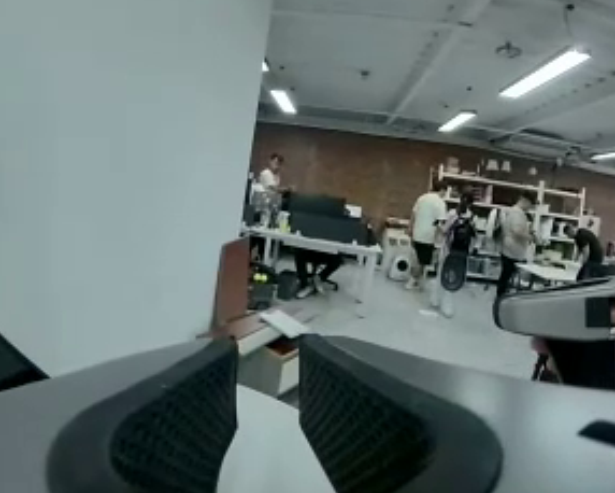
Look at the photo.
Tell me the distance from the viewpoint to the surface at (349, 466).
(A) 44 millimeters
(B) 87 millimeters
(B)
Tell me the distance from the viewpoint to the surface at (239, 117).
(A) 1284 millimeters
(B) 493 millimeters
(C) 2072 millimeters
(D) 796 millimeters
(A)
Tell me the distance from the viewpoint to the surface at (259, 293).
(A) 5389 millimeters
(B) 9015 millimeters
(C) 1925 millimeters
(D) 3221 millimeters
(D)
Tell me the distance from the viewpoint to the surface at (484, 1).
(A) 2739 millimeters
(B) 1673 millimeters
(B)
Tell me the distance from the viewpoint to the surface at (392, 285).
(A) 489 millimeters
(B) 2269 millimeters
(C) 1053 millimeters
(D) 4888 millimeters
(D)
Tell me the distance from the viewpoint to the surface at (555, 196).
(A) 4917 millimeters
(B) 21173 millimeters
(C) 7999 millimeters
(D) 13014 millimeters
(A)
